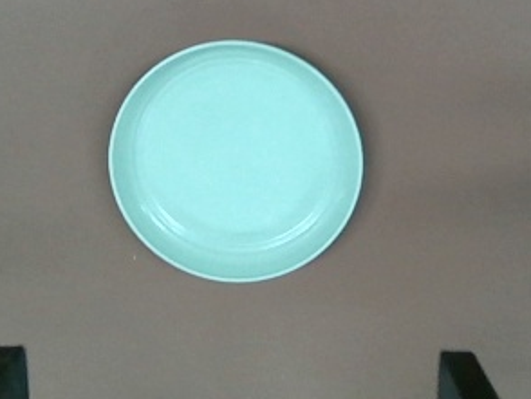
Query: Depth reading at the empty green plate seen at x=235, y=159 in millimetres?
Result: roughly 567 mm
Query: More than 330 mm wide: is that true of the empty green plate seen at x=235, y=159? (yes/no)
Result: no
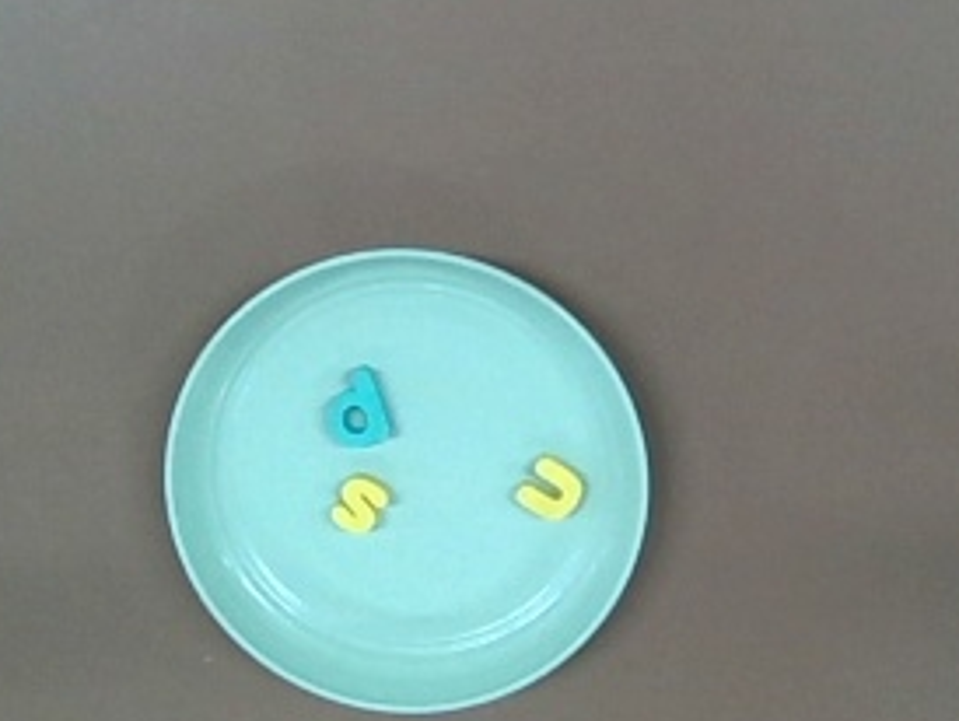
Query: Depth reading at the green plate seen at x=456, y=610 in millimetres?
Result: roughly 586 mm
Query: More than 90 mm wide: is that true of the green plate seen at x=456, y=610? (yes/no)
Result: yes
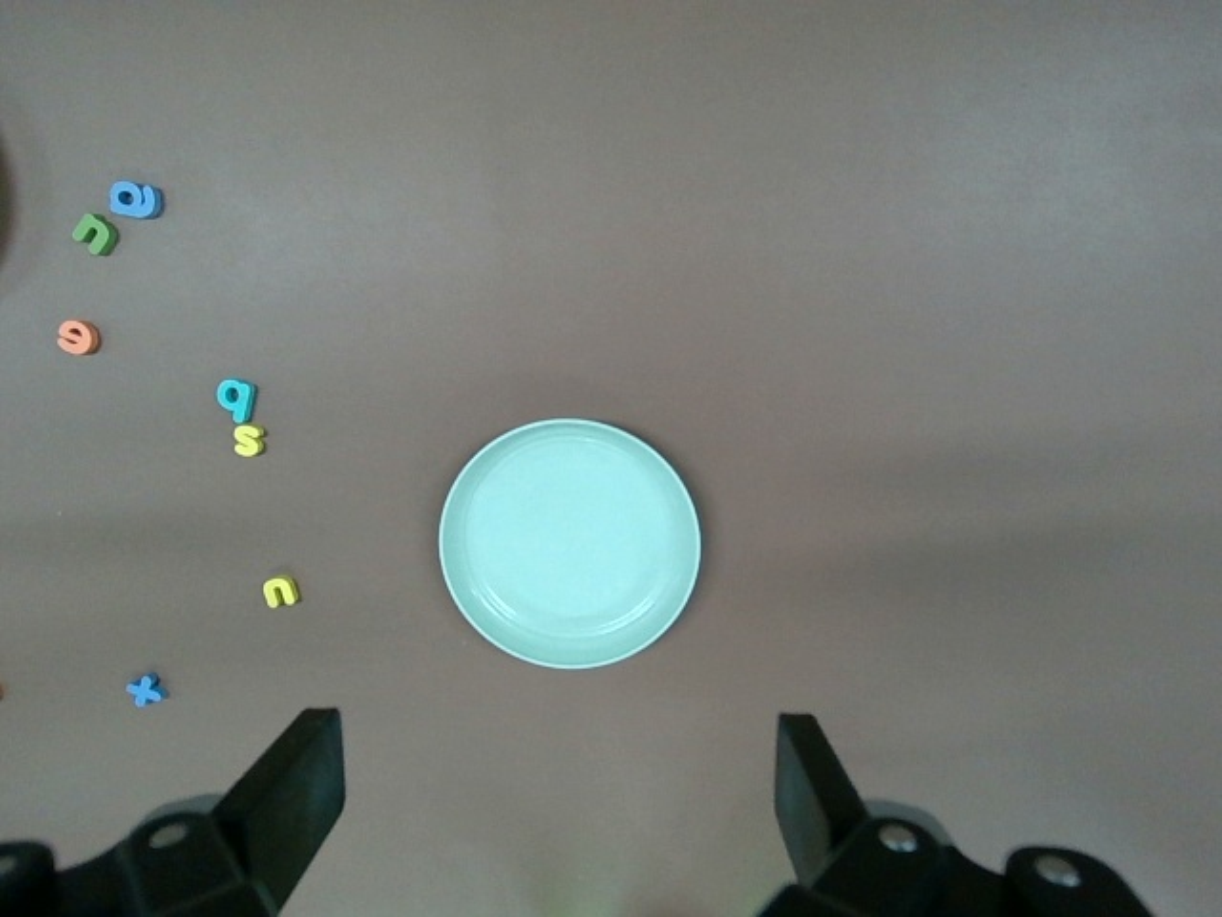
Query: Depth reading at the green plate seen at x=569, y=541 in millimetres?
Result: roughly 581 mm
